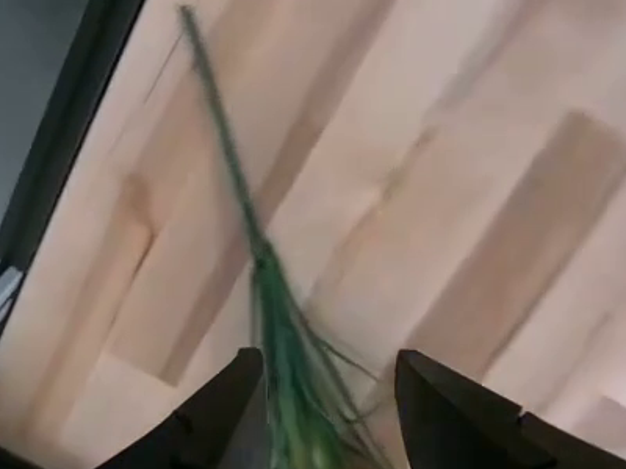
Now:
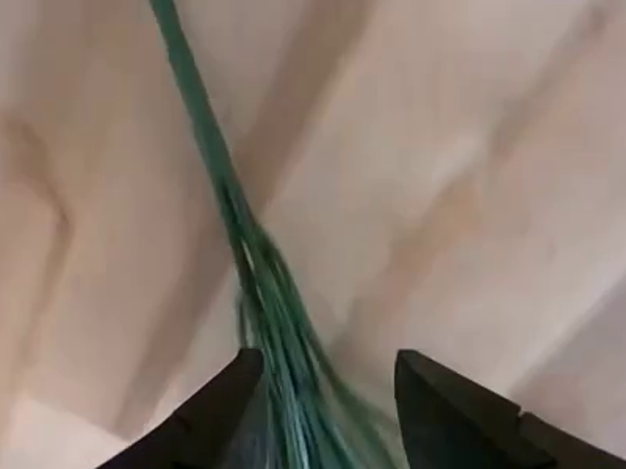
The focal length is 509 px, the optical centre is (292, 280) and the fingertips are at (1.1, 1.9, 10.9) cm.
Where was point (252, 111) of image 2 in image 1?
[264, 173]
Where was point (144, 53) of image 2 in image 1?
[208, 140]
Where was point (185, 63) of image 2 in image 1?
[229, 147]
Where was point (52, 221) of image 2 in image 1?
[145, 233]
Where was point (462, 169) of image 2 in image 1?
[368, 209]
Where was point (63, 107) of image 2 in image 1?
[161, 168]
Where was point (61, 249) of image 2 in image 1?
[147, 249]
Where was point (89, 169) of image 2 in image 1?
[171, 201]
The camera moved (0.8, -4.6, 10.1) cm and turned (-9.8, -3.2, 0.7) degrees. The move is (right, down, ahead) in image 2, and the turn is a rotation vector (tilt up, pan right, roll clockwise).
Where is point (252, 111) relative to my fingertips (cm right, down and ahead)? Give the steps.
Match in image 1: (264, 173)
Lens distortion: small
With the camera's turn undone = (264, 173) rotated by (9.8, 3.2, -0.7) degrees = (290, 78)
Parallax in x = 290 − 252 = 38 px
Pixels from centre = 290 − 292 = -2 px
Depth = (focal length × move right − pixels from centre × move ahead) / parallax = (509 × 0.8 − (-2) × 10.1) / 38 = (407.2 − (-20.2)) / 38 = 427.4 / 38 = 11.2 cm
Right of the camera = (x − centre x) × depth / focal length = (252 − 292) × 11.2 / 509 = -0.9 cm
Down from the camera = (y − centre y) × depth / focal length = (111 − 280) × 11.2 / 509 = -3.7 cm
From the fingertips = (right, down, depth) − fingertips = (-0.9, -3.7, 11.2) − (1.1, 1.9, 10.9) = (-2.0, -5.6, 0.3) cm
Is that point where the fingertips would close? no
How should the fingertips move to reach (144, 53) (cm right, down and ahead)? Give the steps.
Match in image 1: (208, 140)
Lens distortion: small
With the camera's turn undone = (208, 140) rotated by (9.8, 3.2, -0.7) degrees = (230, 43)
Parallax in x = 230 − 144 = 86 px
Pixels from centre = 230 − 292 = -62 px
Depth = (focal length × move right − pixels from centre × move ahead) / parallax = (509 × 0.8 − (-62) × 10.1) / 86 = (407.2 − (-626.2)) / 86 = 1033.4 / 86 = 12.0 cm
Right of the camera = (x − centre x) × depth / focal length = (144 − 292) × 12.0 / 509 = -3.5 cm
Down from the camera = (y − centre y) × depth / focal length = (53 − 280) × 12.0 / 509 = -5.4 cm
From the fingertips = (right, down, depth) − fingertips = (-3.5, -5.4, 12.0) − (1.1, 1.9, 10.9) = (-4.6, -7.3, 1.1) cm
Is that point where the fingertips would close? no
